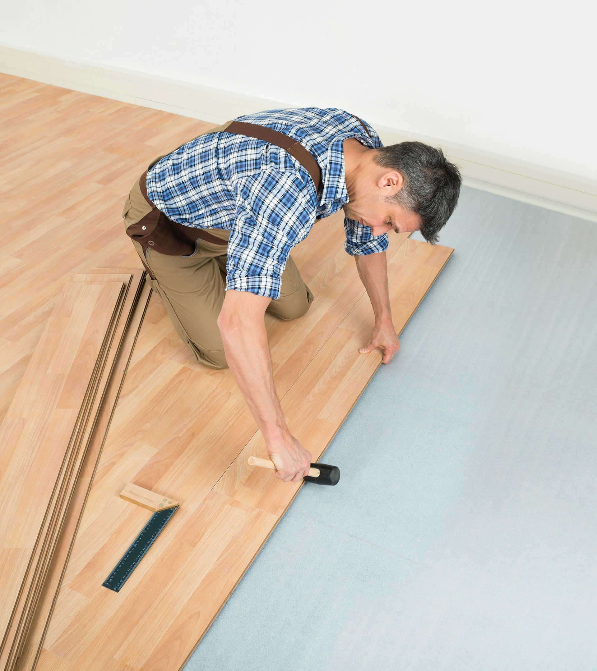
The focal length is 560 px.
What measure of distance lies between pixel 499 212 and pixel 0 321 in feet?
9.26

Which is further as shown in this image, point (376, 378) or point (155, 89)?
point (155, 89)

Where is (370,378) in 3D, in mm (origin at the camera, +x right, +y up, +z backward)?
(305, -183, -2363)

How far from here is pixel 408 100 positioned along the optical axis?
371 cm

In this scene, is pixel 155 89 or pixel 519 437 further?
pixel 155 89

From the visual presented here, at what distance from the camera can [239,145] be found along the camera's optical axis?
5.31ft

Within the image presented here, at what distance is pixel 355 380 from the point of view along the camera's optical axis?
7.63ft

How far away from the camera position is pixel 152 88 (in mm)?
4539

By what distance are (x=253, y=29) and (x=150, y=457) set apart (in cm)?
327

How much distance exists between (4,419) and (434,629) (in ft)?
5.51

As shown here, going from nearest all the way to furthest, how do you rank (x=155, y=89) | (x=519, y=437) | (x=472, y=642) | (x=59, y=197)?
(x=472, y=642) < (x=519, y=437) < (x=59, y=197) < (x=155, y=89)

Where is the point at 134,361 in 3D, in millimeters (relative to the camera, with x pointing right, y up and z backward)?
(-709, -111, -2418)

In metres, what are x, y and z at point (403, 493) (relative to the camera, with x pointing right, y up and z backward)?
(0.37, -0.56, -1.97)

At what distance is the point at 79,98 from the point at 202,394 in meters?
3.59

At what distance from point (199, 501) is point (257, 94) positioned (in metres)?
3.33

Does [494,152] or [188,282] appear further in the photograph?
[494,152]

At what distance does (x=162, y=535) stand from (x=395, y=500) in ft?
2.60

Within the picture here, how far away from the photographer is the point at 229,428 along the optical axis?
2.16 m

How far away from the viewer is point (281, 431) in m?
1.68

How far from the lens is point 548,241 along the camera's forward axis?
3191mm

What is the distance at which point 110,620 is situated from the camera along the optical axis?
1.63 metres

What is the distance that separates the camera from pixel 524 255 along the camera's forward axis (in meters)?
3.07

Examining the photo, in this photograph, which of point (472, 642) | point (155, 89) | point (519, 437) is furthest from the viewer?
point (155, 89)
